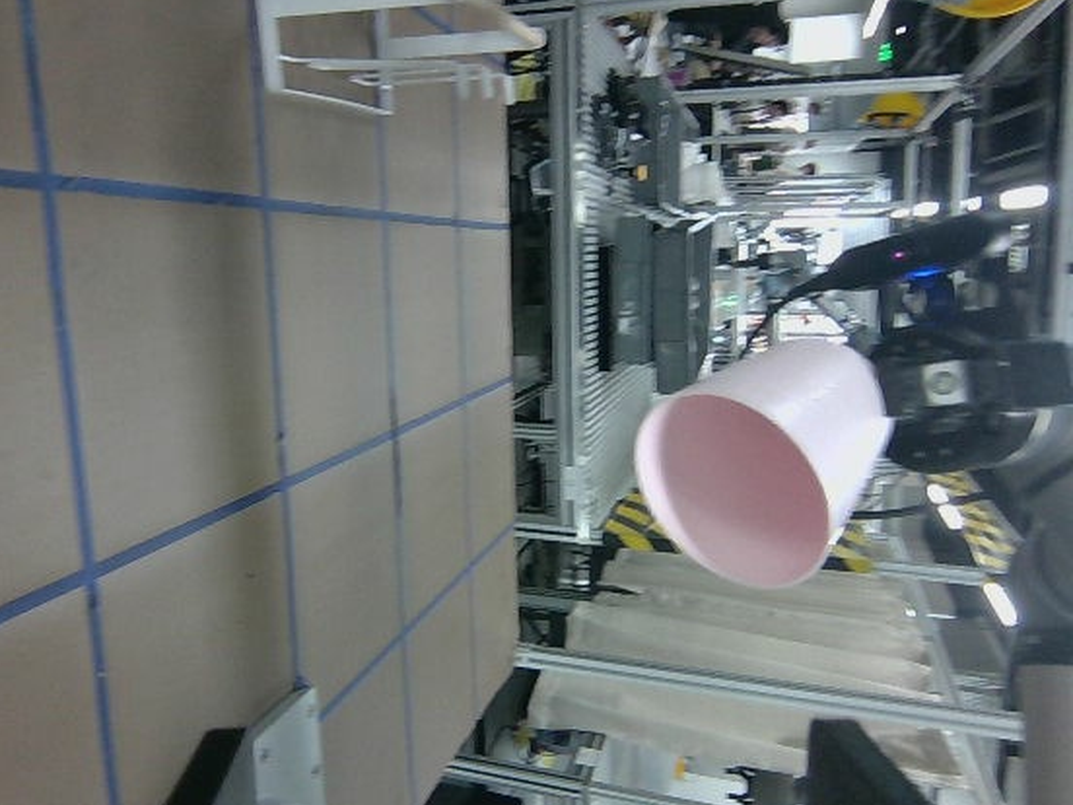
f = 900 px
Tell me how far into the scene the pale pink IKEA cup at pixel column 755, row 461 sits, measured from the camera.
0.424 meters
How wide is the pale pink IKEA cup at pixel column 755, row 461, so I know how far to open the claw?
0.110 meters
